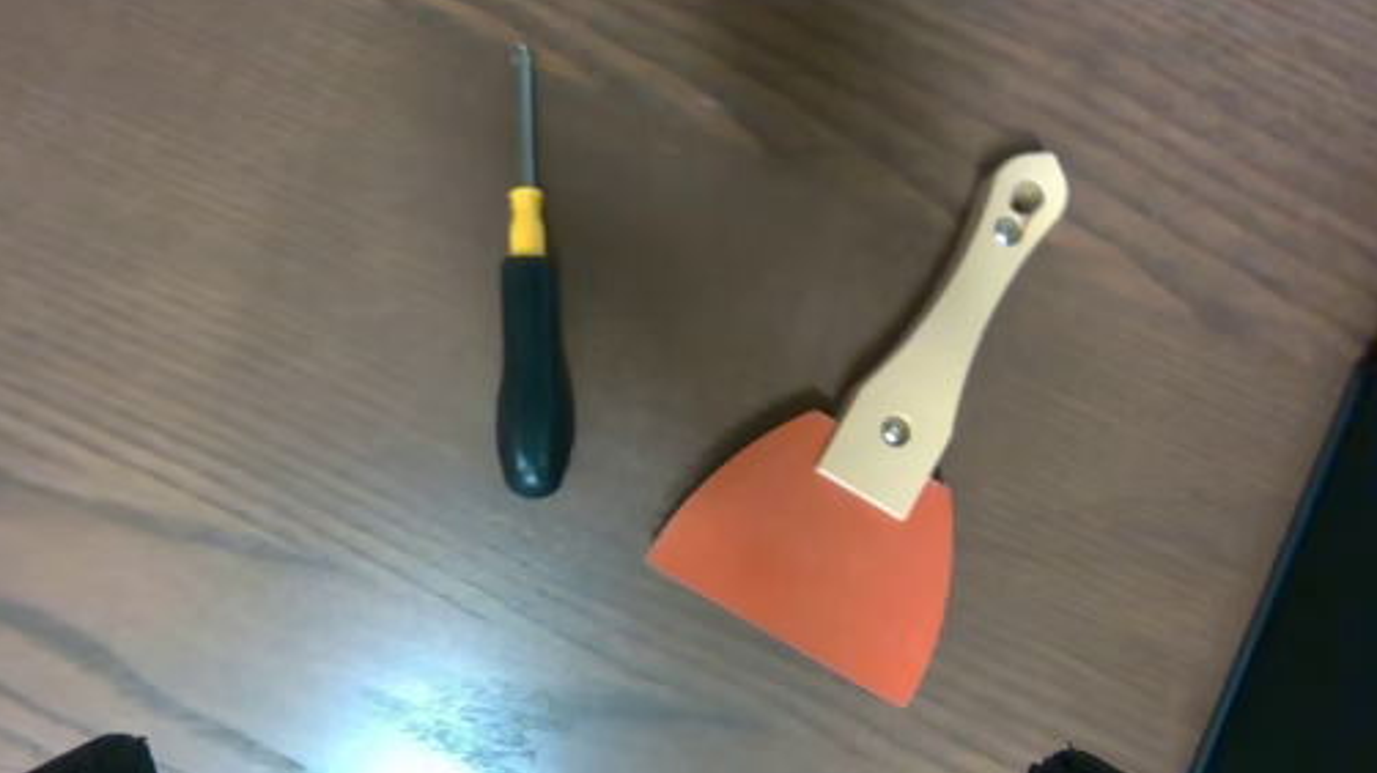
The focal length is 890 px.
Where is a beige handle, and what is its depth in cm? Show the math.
Location: (895, 434)
Edge pixels: (863, 494), (1030, 155)
Span in the image = √((1030 − 863)² + (494 − 155)²) = 378 px
Real span ≈ 12.3 cm
Depth = focal length × real span ÷ span in the image = 890 × 12.3 ÷ 378 = 29.0 cm
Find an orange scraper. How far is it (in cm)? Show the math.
Location: (807, 535)
Edge pixels: (775, 634), (1049, 153)
Span in the image = √((1049 − 775)² + (634 − 153)²) = 554 px
Real span ≈ 17.9 cm
Depth = focal length × real span ÷ span in the image = 890 × 17.9 ÷ 554 = 28.8 cm
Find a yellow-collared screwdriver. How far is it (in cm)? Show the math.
Location: (533, 404)
Edge pixels: (534, 72), (534, 497)
Span in the image = 497 − 72 = 425 px
Real span ≈ 14.3 cm
Depth = focal length × real span ÷ span in the image = 890 × 14.3 ÷ 425 = 29.9 cm
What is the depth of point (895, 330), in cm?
30.1
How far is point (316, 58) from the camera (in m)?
0.294
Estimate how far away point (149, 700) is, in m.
0.293
